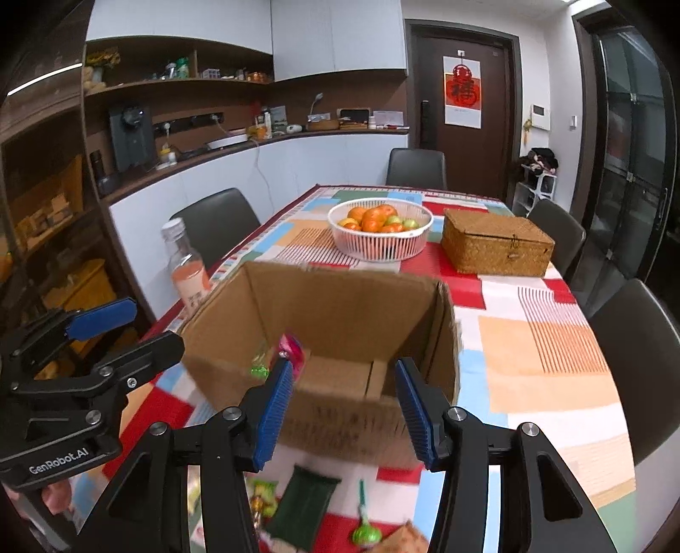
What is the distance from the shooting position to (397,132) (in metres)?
1.615

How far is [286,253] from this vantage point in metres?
0.624

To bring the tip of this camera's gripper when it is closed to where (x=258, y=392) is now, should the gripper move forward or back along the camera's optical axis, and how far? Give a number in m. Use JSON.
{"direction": "back", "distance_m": 0.037}

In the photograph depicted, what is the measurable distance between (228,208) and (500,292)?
0.936 meters

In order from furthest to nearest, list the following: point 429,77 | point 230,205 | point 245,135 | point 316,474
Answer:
point 429,77, point 245,135, point 230,205, point 316,474

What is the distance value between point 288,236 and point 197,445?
68.2 centimetres

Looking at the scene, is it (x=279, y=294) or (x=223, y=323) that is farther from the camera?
(x=279, y=294)

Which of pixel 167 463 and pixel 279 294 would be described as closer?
pixel 167 463

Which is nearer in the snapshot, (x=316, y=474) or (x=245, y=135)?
(x=316, y=474)

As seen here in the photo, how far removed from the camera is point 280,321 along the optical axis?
339 millimetres

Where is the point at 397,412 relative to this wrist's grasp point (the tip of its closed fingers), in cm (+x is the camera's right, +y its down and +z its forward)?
(3.2, 3.7, 1.7)

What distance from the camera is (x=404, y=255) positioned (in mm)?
560

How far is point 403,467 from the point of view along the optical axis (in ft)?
0.709

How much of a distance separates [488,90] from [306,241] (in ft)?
7.346

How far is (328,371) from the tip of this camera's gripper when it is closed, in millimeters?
221

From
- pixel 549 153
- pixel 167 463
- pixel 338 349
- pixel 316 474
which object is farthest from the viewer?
pixel 549 153

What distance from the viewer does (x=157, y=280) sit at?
35.16 inches

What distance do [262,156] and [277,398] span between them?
5.671 feet

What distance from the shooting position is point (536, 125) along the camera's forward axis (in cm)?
138.7

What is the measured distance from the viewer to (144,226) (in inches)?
30.89

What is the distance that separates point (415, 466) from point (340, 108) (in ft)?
7.652

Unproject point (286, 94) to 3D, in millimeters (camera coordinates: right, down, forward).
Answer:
(-510, -1754, 1785)

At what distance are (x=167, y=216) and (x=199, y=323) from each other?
0.962 m

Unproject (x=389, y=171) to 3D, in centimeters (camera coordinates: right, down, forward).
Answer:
(29.3, -78.1, 154.5)

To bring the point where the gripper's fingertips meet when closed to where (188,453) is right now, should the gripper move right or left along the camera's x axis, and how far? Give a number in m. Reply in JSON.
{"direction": "left", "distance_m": 0.050}

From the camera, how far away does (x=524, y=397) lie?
0.275 m

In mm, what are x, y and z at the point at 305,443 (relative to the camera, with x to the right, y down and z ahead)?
(-37, 146, 225)
